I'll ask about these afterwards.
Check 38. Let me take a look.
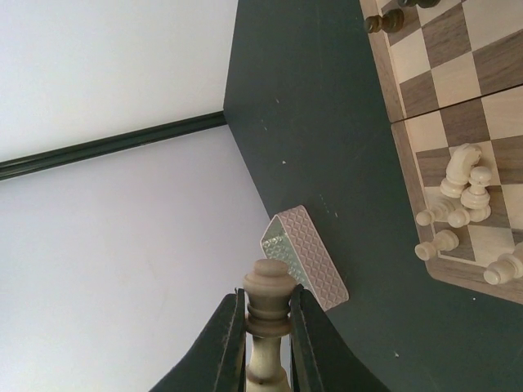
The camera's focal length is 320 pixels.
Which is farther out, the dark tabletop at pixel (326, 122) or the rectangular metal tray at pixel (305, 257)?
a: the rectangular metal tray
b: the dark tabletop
a: the rectangular metal tray
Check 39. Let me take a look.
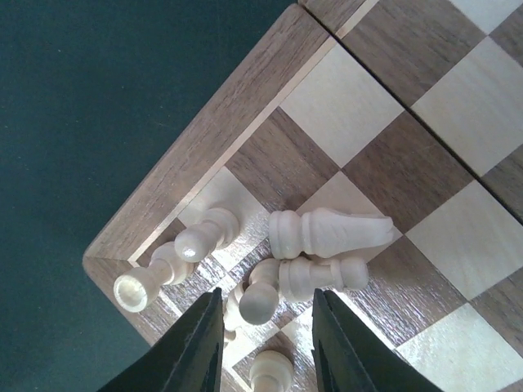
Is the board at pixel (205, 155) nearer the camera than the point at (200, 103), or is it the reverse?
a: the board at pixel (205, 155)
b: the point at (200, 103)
a: the board at pixel (205, 155)
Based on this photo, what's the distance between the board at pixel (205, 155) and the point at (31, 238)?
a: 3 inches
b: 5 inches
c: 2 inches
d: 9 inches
b: 5 inches
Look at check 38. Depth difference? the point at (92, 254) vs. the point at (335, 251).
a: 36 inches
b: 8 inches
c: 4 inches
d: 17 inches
b: 8 inches
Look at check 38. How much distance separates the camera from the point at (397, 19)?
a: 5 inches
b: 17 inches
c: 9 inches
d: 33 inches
c: 9 inches
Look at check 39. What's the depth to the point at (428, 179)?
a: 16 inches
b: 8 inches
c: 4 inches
c: 4 inches
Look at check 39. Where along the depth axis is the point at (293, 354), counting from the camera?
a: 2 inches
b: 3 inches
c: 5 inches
c: 5 inches
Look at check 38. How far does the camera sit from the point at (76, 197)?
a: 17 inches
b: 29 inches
b: 29 inches
